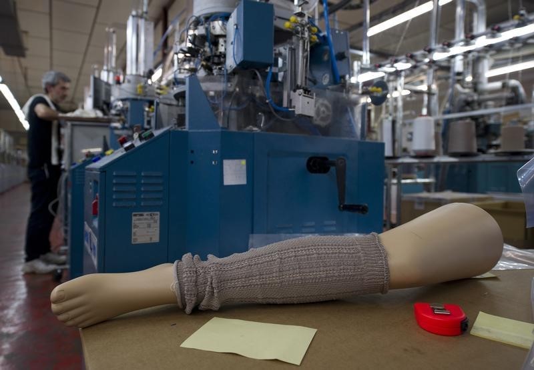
The distance from the camera to the ribbed knit sock is 726 millimetres.
End to end, the ribbed knit sock spans about 332 millimetres.
The span of the ribbed knit sock from edge to edge is 93 millimetres.
Seen from the camera, the yellow sticky note at (252, 340) lies at a depth of 645 millimetres.
Along its longest axis, the yellow sticky note at (252, 340) measures 168 millimetres.
